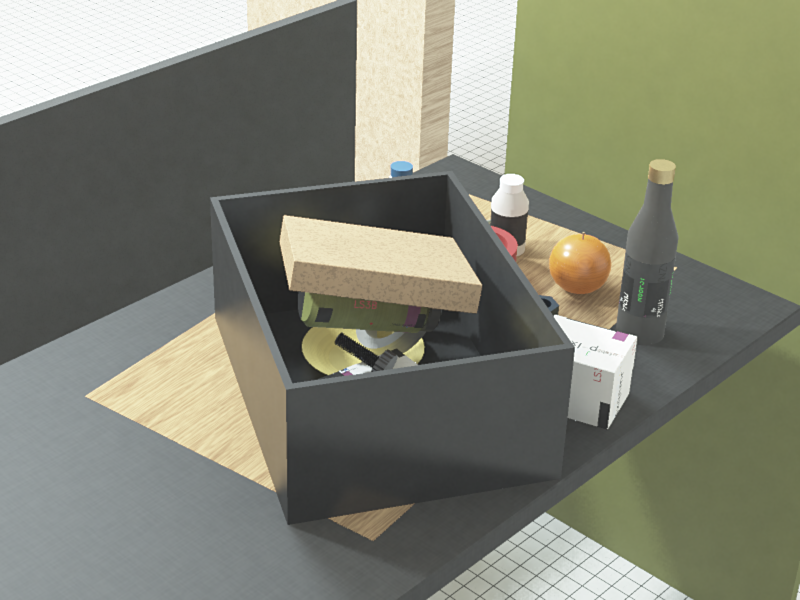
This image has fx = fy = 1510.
<question>What's the depth to the bottle at (511, 209)?</question>
<answer>approx. 1.97 m</answer>
<question>What's the depth to the bolt at (366, 355)?</question>
<answer>approx. 1.62 m</answer>
<question>What's the depth to the box at (377, 265)?</question>
<answer>approx. 1.59 m</answer>
<question>What's the depth to pixel (460, 337)?</question>
<answer>approx. 1.84 m</answer>
<question>What's the depth to pixel (163, 372)?</question>
<answer>approx. 1.76 m</answer>
